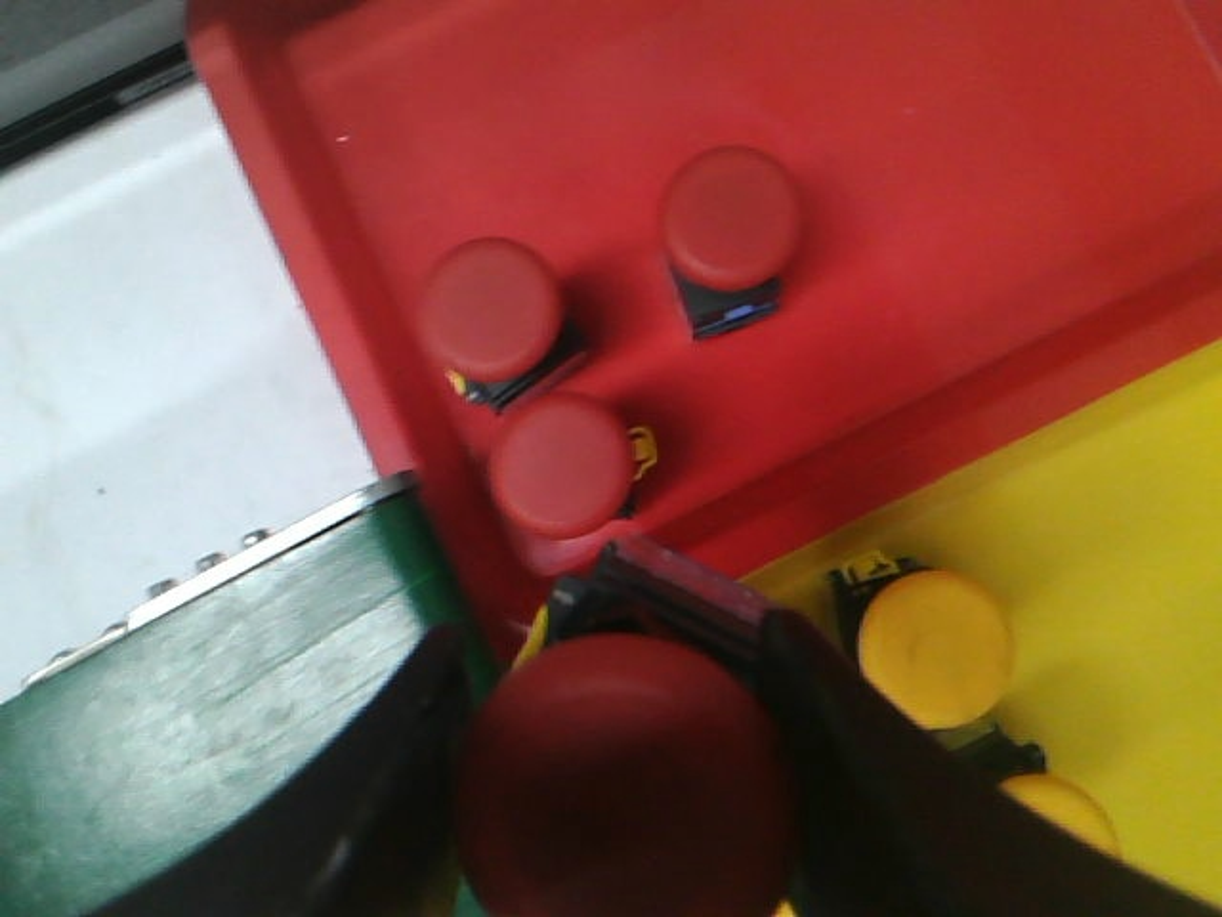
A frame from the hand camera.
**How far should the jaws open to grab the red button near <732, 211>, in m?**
0.035m

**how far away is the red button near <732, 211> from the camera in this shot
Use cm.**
24.5cm

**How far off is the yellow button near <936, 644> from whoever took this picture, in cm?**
23.6cm

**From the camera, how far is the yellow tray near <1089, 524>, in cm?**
30.9cm

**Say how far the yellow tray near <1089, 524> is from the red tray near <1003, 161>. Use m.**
0.125m

